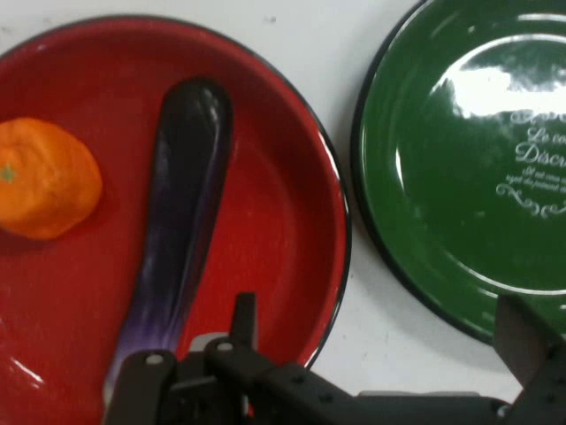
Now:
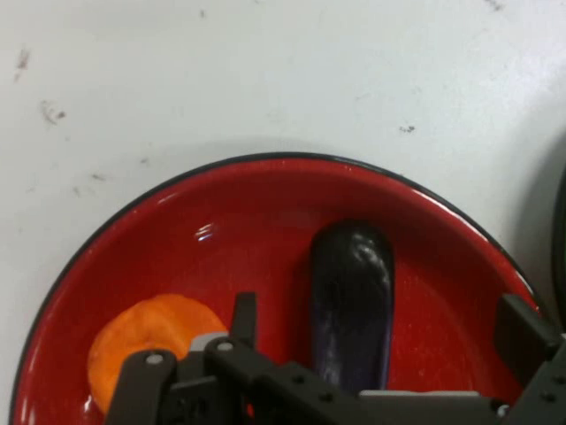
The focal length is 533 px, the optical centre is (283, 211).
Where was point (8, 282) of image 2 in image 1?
out of view
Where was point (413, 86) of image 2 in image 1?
out of view
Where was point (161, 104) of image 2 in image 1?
out of view
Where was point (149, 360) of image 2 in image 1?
on the gripper
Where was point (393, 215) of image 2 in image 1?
[238, 81]
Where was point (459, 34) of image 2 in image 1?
out of view
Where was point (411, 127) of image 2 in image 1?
[273, 19]
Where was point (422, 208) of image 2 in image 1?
[257, 74]
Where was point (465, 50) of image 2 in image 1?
out of view
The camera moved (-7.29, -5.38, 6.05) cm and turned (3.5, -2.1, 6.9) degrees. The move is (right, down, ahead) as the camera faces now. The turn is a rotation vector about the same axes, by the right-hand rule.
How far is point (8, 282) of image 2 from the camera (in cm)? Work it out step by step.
In image 1: out of view, so can't triangulate
Estimated depth: about 28.4 cm
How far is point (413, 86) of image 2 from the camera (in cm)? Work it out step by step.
In image 1: out of view, so can't triangulate
Estimated depth: about 28.0 cm
